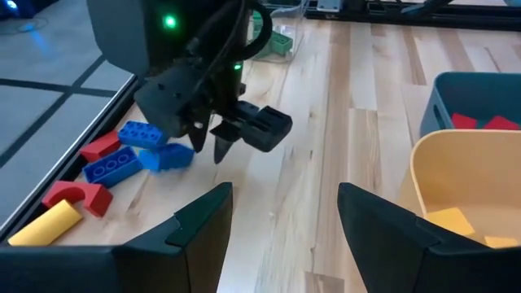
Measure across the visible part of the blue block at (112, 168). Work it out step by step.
True span ≈ 4.0 cm
Edges: (106, 156), (119, 182)
Span in pixels = sqrt((119 - 106)^2 + (182 - 156)^2) = 29 px
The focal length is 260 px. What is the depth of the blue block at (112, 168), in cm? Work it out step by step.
Distance from the camera = focal length * true span / span in pixels = 260 * 4.0 / 29 = 35.9 cm
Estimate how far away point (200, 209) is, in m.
0.078
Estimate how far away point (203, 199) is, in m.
0.086
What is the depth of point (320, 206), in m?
0.316
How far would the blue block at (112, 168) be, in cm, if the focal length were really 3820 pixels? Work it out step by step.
Distance from the camera = focal length * true span / span in pixels = 3820 * 4.0 / 29 = 526.9 cm
